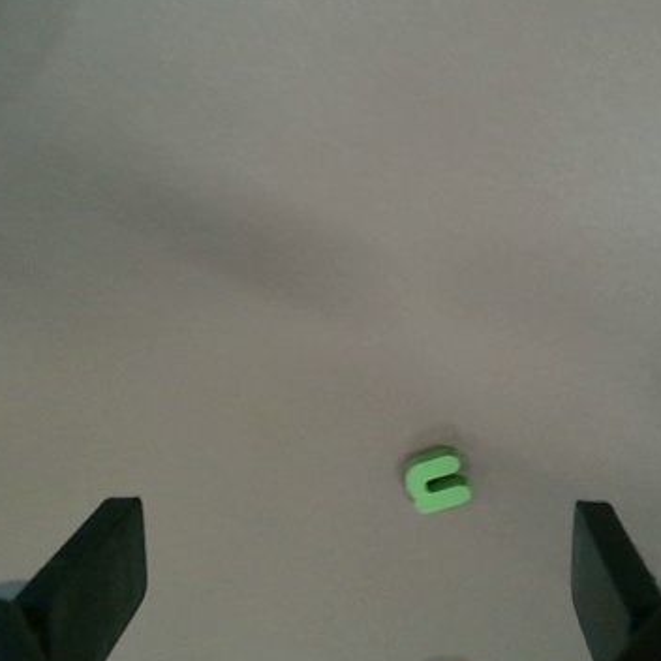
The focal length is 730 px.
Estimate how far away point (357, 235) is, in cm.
28.8
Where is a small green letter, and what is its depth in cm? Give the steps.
Location: (438, 489)
Endpoints: (426, 452), (445, 507)
Size in the image = √((445 − 426)² + (507 − 452)²) = 58 px
Real size ≈ 2.5 cm
Depth = focal length × real size / size in the image = 730 × 2.5 / 58 = 31.5 cm
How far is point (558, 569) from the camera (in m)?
0.317
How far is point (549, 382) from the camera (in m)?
0.298
